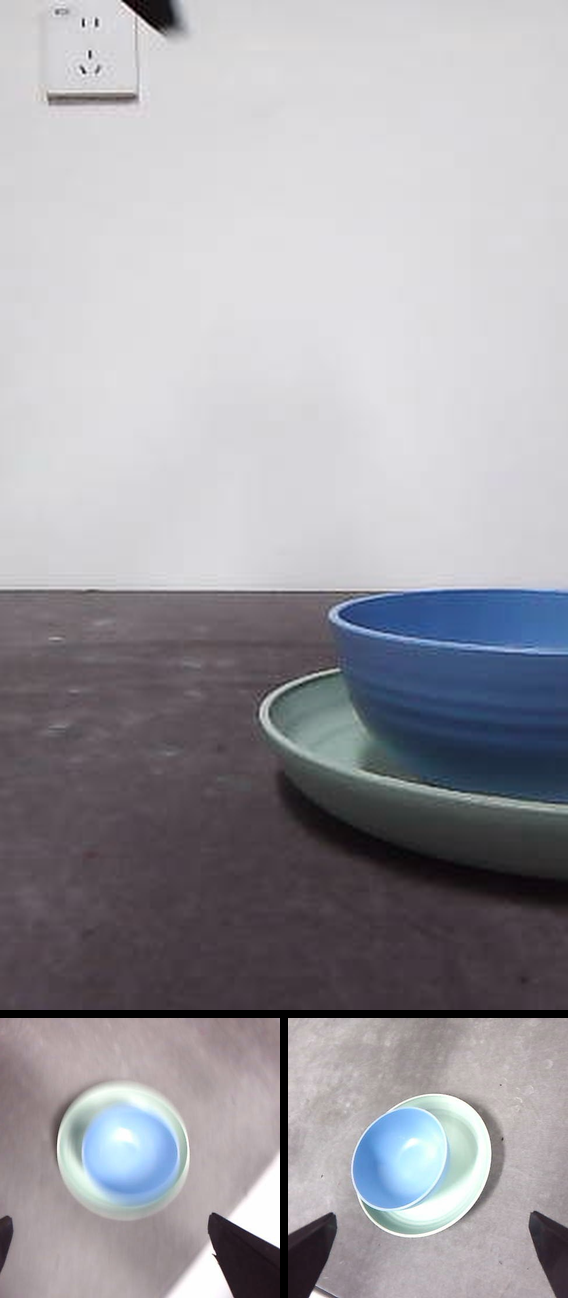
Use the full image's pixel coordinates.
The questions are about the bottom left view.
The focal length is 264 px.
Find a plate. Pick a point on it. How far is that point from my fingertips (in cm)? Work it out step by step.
Where the fingertips would meet: pixel (113, 1221), depth ≈ 12.3 cm
Plate: pixel (73, 1154), depth ≈ 38.9 cm
Forward = object depth − fingertip depth = 38.9 − 12.3 = 26.6 cm
Right of the fingertips ≈ -5.7 cm
Down from the fingertips ≈ -3.6 cm
Straight-line distance = √(forward² + right² + down²) = √(26.6² + (-5.7)² + (-3.6)²) = 27.4 cm
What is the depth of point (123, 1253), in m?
0.395
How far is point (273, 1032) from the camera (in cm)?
48.1
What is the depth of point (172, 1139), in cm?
37.7
